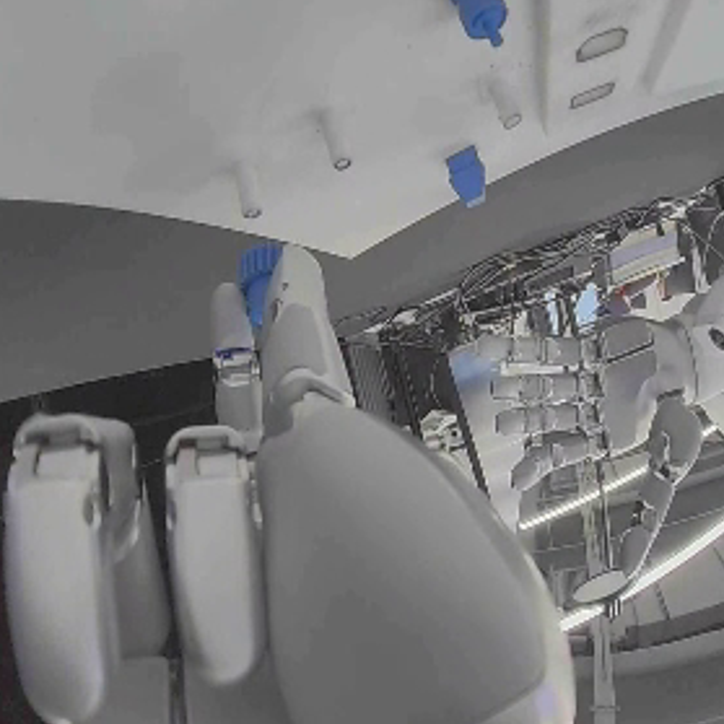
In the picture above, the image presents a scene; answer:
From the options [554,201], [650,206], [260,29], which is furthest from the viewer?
[650,206]

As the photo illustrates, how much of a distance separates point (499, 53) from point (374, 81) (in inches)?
2.00

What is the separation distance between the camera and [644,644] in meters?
2.148

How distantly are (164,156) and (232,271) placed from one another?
0.388ft

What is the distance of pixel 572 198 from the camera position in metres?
0.332

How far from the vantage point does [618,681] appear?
1.963 meters

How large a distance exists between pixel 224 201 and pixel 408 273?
0.297m

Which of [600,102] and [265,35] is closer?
[265,35]

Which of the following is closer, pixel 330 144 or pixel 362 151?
pixel 330 144

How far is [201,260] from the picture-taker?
0.192m

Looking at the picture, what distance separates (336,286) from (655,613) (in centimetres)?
395.6

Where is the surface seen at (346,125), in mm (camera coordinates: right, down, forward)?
(-6, -77, 132)

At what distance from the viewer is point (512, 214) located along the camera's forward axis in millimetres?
325

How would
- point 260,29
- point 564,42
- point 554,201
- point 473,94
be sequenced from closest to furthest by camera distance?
point 260,29 < point 564,42 < point 473,94 < point 554,201

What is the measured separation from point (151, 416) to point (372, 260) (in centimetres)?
54.5

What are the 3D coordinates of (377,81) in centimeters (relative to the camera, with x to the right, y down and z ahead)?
(0.5, -8.2, 11.4)

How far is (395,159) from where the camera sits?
16.9 cm

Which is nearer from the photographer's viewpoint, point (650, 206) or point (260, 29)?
point (260, 29)

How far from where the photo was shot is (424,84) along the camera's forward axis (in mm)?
122

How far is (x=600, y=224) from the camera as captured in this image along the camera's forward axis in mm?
486

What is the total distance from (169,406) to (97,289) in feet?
1.841

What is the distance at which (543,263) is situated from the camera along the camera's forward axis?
55.6 centimetres

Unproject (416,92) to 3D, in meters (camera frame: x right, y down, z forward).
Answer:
(0.021, -0.087, 0.125)
